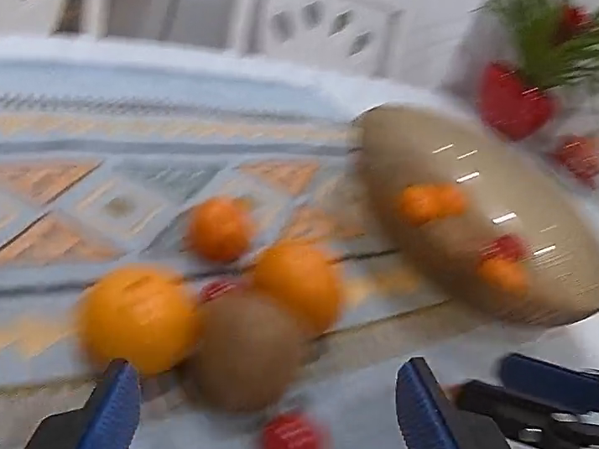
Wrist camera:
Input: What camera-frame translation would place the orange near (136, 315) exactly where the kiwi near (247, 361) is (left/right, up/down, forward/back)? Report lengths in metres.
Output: right: 0.050; down: 0.020; forward: 0.001
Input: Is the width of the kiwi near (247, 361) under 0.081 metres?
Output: Yep.
